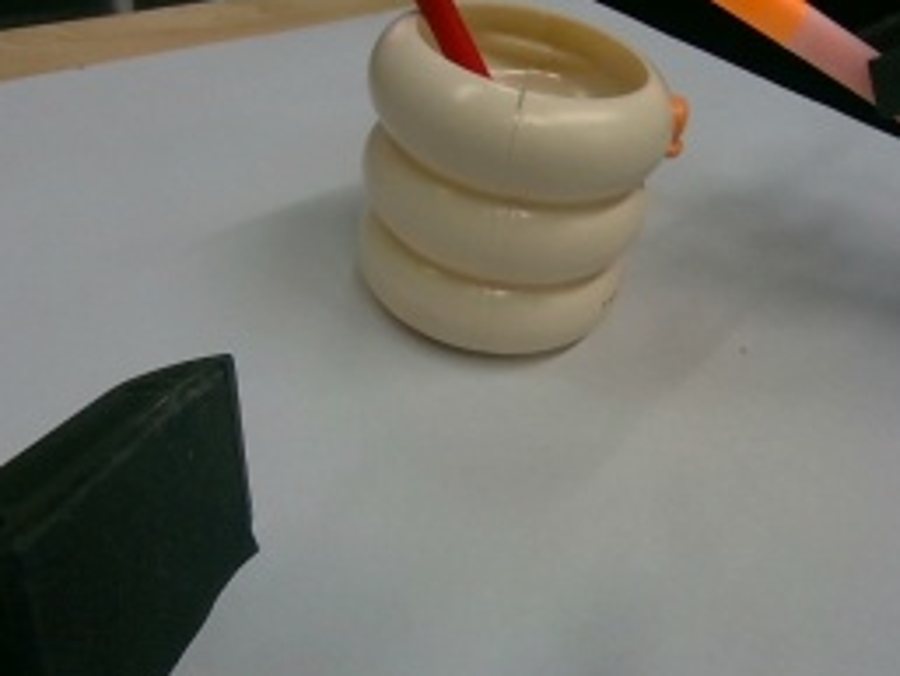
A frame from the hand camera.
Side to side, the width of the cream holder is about 9.2 cm.
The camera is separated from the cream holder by 22.3 cm.
